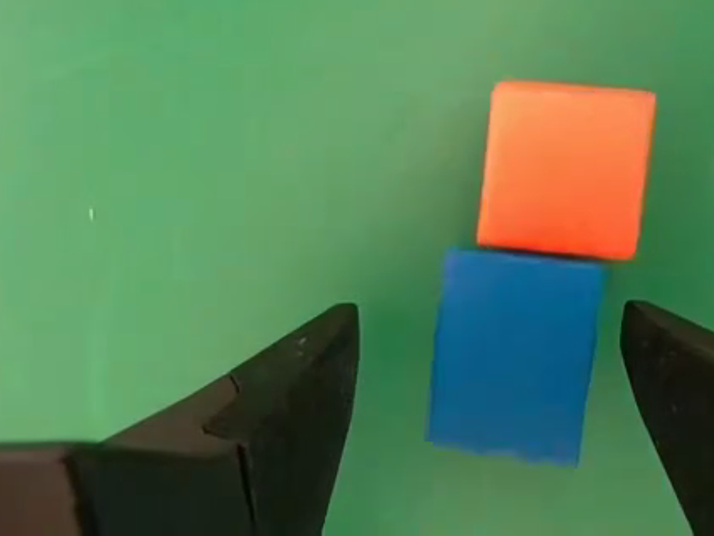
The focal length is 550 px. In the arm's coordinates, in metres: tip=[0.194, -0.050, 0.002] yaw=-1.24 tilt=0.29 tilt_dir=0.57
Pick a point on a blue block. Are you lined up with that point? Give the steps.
Blue block: at (521, 302)
Spot straight below the gripper: (487, 333)
Gap right in the picture ≈ 0.006 m
Gap up in the picture ≈ 0.008 m
Picture right, in the arm's axes = (cos(yaw), sin(yaw)) = (cos(-1.24), sin(-1.24)) = (0.325, -0.946)
Picture up, in the arm's axes = (-sin(yaw), cos(yaw)) = (0.946, 0.325)
Move = gap right × picture right + gap up × picture up = 0.006 × (0.325, -0.946) + 0.008 × (0.946, 0.325) = (0.010, -0.003) m
Target = tip + move = (0.194, -0.050) + (0.010, -0.003) = (0.204, -0.053) m
Length of the move = √(0.010² + (-0.003)²) = 0.010 m
Lined up (within 0.02 m)? 0.010 < 0.02, so yes
